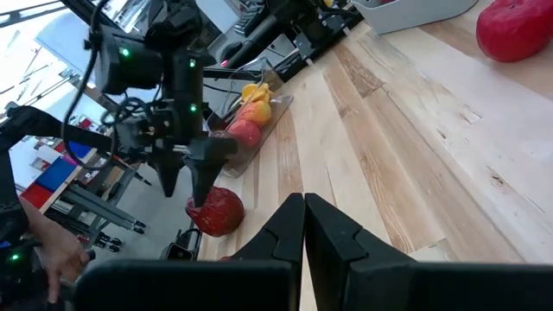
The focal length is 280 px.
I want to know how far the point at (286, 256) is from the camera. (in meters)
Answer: 0.061m
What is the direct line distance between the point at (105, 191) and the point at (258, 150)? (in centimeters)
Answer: 361.8cm
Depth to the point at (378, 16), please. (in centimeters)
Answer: 49.2cm
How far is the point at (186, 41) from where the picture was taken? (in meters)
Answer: 0.373m
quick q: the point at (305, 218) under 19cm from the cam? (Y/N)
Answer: Y
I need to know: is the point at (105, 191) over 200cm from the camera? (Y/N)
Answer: Y
